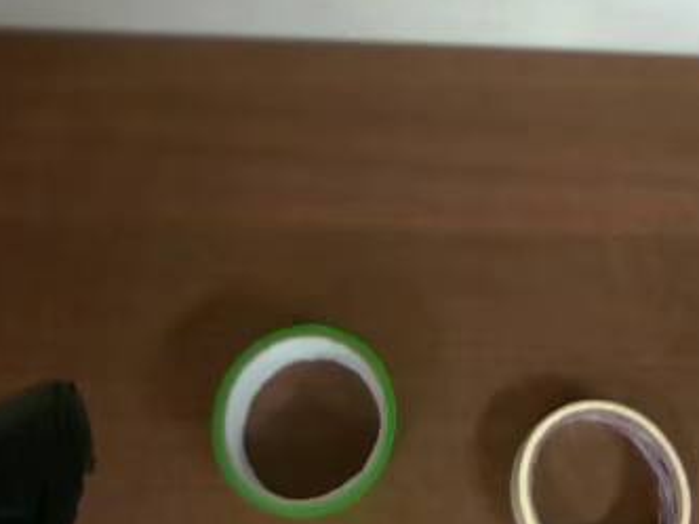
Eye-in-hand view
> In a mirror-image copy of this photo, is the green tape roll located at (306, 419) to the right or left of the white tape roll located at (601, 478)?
right
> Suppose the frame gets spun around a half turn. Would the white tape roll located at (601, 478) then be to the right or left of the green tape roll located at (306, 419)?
left
